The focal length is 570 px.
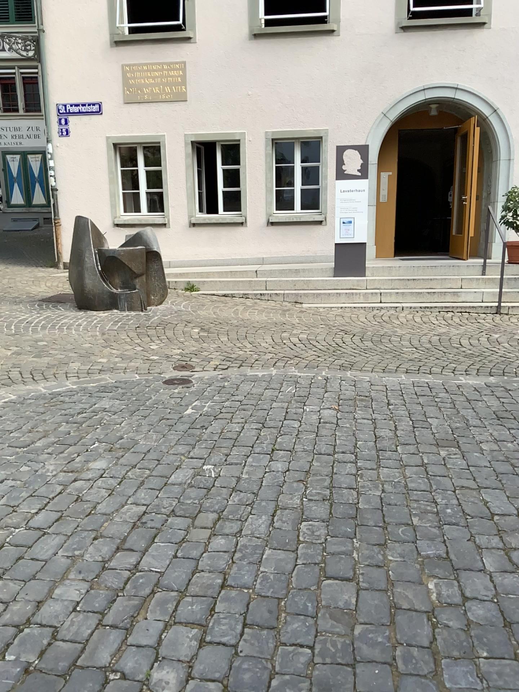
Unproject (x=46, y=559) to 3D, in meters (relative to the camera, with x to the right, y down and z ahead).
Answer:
(-0.87, 0.87, 2.31)

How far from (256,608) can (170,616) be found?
0.30 m

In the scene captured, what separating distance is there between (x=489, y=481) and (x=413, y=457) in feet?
1.51

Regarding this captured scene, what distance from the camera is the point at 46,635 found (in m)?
1.90

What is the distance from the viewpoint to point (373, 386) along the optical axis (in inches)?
187

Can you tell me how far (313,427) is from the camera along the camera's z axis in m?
3.82

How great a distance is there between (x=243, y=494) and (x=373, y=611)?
0.99 m

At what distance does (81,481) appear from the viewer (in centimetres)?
298

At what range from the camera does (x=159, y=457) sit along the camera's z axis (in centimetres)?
331

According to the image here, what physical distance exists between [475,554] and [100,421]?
2529mm

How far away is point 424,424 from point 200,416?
1.55 m

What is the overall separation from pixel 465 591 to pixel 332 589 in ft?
1.61

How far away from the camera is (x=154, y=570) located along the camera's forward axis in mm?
2225

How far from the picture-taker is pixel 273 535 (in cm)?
248

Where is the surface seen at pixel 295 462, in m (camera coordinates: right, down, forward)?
(0.19, 0.67, 3.24)

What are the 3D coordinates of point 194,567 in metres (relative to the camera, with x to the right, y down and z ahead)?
(-0.26, 0.88, 2.24)

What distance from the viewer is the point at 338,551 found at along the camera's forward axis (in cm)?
237

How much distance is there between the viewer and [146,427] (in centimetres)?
380
